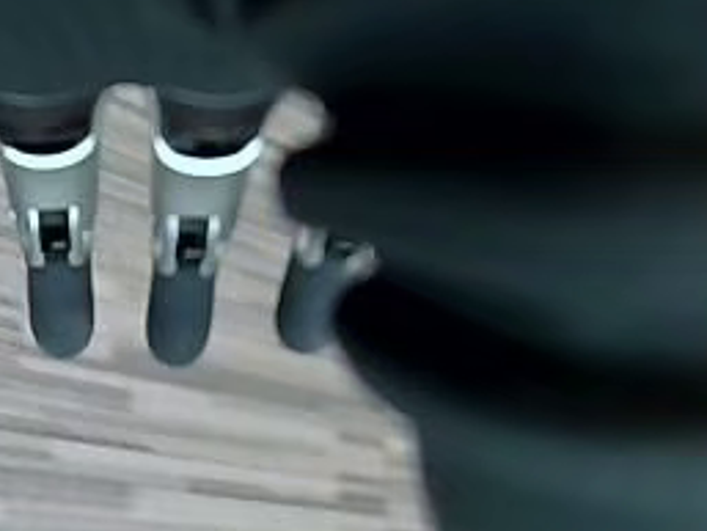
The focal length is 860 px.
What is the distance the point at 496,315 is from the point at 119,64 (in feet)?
0.16

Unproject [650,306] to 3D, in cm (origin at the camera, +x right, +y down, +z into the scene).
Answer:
(2.0, 0.3, 6.4)

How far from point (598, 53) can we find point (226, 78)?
4.5 centimetres

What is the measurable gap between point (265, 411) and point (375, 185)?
87.5 cm

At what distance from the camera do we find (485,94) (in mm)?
67

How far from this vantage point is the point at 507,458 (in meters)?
0.07

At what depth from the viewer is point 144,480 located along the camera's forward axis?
782 millimetres

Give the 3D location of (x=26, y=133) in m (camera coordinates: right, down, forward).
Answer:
(-0.048, -0.020, 0.127)

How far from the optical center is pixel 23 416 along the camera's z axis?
2.303 ft

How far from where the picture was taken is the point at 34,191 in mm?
145

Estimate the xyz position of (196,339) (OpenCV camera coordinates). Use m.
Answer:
(-0.029, 0.013, 0.158)

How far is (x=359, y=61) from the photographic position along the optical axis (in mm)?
72

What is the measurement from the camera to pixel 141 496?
0.78 metres

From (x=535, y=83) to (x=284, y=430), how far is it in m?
0.90

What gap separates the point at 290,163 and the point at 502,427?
31mm

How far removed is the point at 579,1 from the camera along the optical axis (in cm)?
6.1

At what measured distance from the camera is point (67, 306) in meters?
0.17
